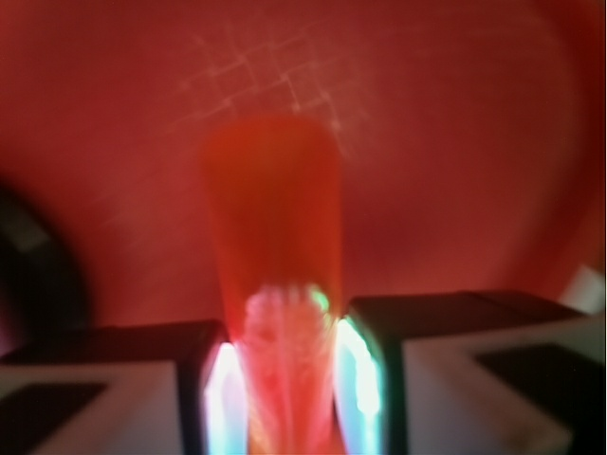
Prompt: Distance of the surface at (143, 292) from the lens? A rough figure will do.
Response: Estimated at 10 centimeters.

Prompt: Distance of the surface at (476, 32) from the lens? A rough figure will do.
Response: Estimated at 8 centimeters.

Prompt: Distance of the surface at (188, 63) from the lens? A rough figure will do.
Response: Estimated at 8 centimeters.

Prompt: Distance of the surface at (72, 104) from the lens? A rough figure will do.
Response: Estimated at 8 centimeters.

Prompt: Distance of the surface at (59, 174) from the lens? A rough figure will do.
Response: Estimated at 8 centimeters.

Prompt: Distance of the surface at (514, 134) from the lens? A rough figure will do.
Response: Estimated at 9 centimeters.

